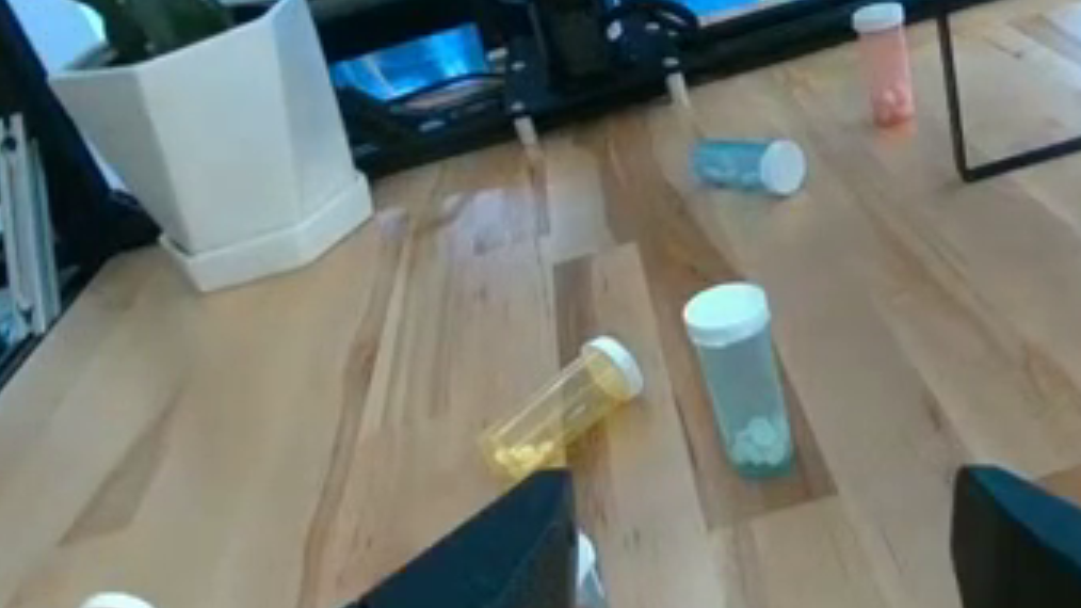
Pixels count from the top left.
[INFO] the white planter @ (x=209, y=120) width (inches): 4.9
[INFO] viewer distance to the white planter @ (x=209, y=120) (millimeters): 555
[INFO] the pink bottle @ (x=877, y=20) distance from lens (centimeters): 58.1
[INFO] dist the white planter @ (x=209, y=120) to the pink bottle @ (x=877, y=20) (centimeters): 37.0
